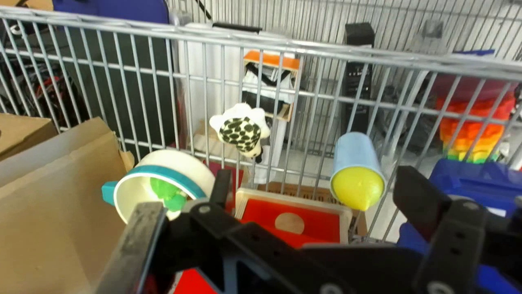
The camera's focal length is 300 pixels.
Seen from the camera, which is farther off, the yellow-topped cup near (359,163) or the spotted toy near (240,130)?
the spotted toy
